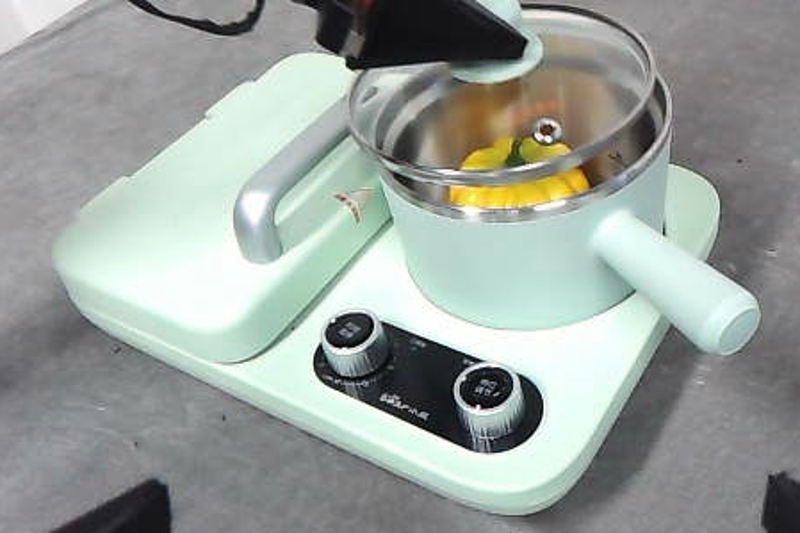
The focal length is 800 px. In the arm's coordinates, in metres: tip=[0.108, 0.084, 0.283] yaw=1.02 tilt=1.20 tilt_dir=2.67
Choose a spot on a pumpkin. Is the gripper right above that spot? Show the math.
Pumpkin: pixel (508, 195)
Going straight down, the gripper lands: below the image
Offset right in the image ≈ -0.003 m
Offset up in the image ≈ 0.242 m
Image right, in the arm's axes = (cos(yaw), sin(yaw)) = (cos(1.02), sin(1.02)) = (0.523, 0.852)
Image up, in the arm's axes = (-sin(yaw), cos(yaw)) = (-0.852, 0.523)
Move = offset right × image right + offset up × image up = -0.003 × (0.523, 0.852) + 0.242 × (-0.852, 0.523) = (-0.208, 0.124) m
Goal = tip + move = (0.108, 0.084) + (-0.208, 0.124) = (-0.100, 0.208) m
Length of the move = √((-0.208)² + 0.124²) = 0.242 m
Lined up (within 0.02 m)? 0.242 ≥ 0.02, so no
